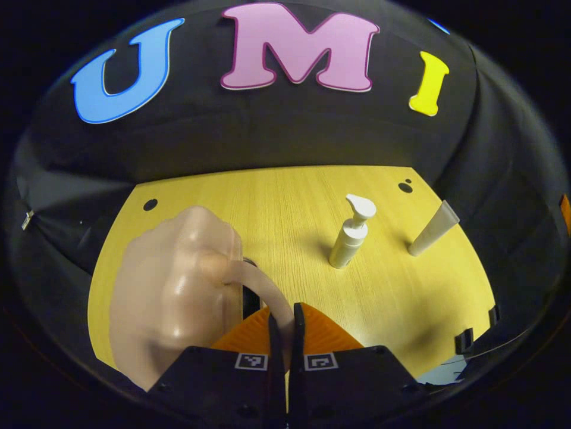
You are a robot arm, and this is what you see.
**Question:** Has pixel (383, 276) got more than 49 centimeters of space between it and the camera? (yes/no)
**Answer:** No

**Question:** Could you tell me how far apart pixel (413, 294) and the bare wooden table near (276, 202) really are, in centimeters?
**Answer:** 43.1 centimeters

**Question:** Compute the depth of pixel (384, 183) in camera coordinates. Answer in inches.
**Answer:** 22.9 inches

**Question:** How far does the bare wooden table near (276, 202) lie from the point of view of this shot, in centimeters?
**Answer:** 51.4 centimeters

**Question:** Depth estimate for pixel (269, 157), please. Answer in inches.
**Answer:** 22.0 inches

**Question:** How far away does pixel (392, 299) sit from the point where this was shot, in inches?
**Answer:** 12.5 inches

